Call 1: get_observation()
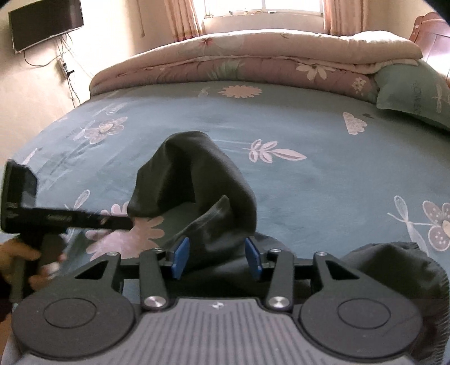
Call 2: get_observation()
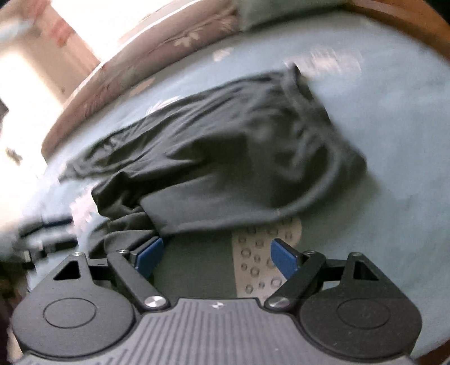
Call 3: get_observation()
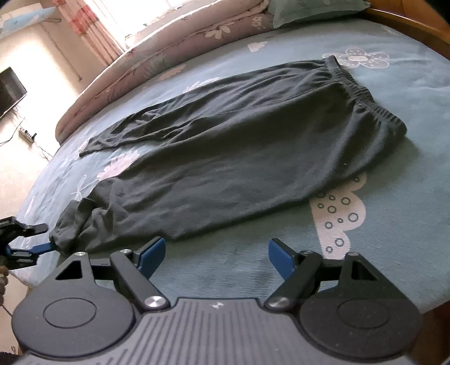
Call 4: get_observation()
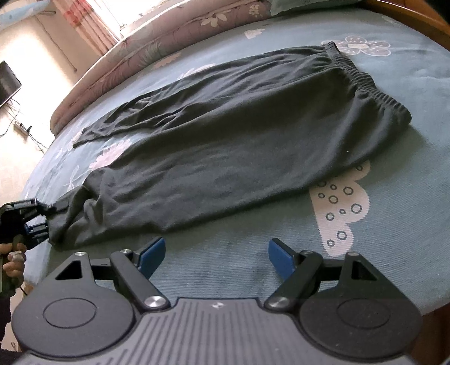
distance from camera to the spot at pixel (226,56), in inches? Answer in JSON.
{"result_in": 17.9}
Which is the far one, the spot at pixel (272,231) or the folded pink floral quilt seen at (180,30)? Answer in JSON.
{"result": "folded pink floral quilt seen at (180,30)"}
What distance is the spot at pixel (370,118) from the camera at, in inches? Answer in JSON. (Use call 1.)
{"result_in": 18.5}
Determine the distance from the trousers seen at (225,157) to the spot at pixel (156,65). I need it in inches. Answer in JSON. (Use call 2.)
{"result_in": 32.6}
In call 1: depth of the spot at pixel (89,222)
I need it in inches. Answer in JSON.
{"result_in": 8.0}
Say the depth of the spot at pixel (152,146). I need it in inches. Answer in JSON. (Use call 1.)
{"result_in": 18.4}
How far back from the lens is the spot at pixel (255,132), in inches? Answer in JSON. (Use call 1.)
{"result_in": 18.0}
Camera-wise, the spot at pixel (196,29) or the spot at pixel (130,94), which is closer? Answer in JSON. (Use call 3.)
{"result": "spot at pixel (196,29)"}
